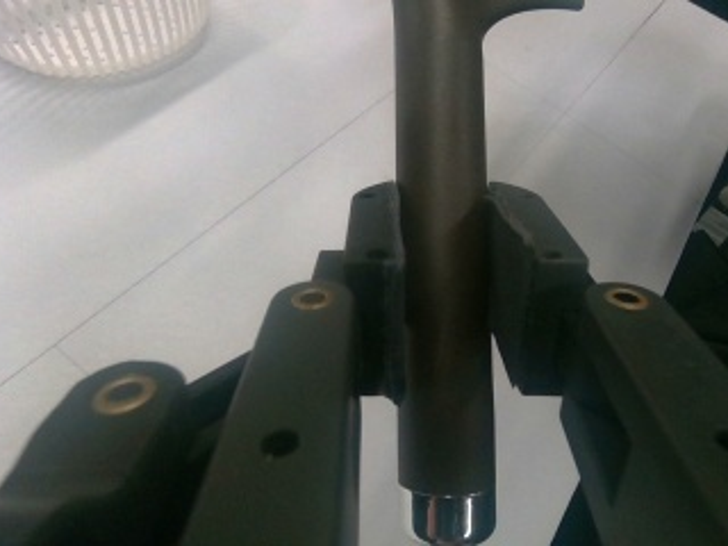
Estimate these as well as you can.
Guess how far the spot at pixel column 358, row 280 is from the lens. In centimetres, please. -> 8.4 centimetres
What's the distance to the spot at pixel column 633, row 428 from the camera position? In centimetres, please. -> 5.9 centimetres
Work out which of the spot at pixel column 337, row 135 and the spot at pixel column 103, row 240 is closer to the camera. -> The spot at pixel column 103, row 240
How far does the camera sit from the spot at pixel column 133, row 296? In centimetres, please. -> 22.0 centimetres
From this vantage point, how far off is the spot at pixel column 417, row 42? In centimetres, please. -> 9.0 centimetres
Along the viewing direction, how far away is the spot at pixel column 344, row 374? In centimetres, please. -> 6.5 centimetres
